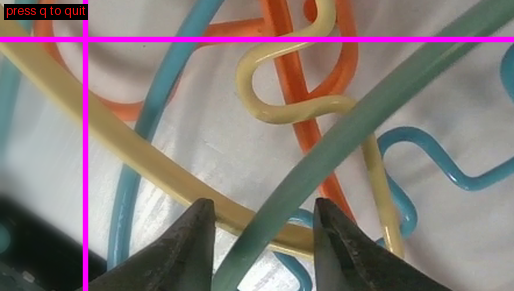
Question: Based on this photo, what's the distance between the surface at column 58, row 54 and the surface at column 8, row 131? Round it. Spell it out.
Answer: four centimetres

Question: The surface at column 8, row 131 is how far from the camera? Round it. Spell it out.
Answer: twenty centimetres

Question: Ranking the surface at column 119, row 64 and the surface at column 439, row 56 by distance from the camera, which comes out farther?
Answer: the surface at column 119, row 64

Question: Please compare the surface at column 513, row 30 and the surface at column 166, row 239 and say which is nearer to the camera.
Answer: the surface at column 166, row 239

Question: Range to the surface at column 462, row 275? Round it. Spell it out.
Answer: twenty centimetres

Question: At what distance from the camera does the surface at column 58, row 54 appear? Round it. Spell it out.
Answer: nineteen centimetres

